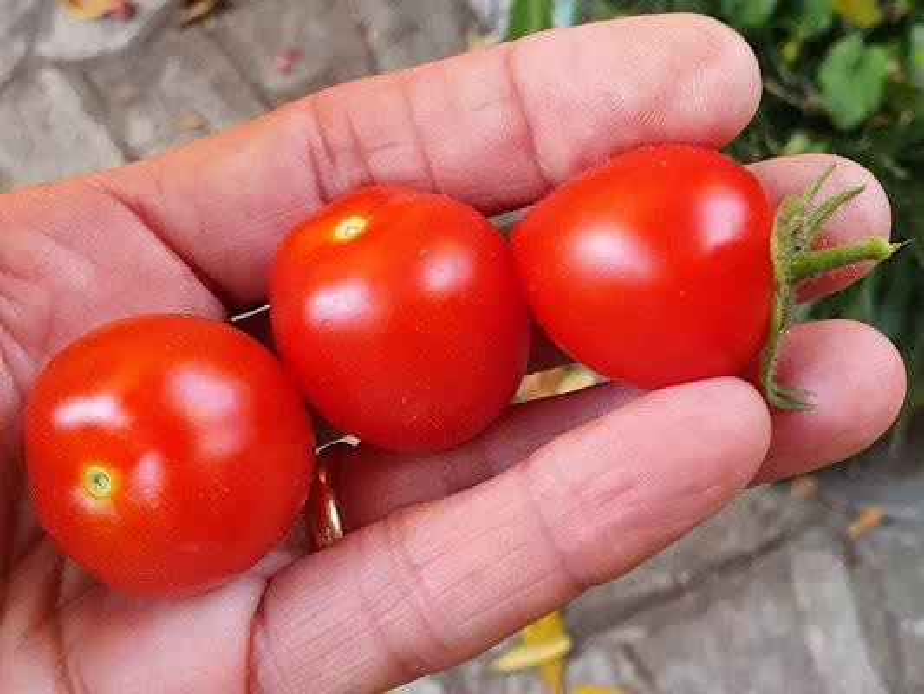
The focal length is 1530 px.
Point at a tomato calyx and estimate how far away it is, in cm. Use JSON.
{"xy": [805, 268], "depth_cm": 17.6}
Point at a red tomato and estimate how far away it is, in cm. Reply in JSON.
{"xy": [165, 453], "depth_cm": 17.9}
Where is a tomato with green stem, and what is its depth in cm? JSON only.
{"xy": [675, 266], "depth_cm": 17.7}
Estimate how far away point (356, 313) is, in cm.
18.5
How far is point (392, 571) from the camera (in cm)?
19.4
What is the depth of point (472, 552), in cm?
19.0
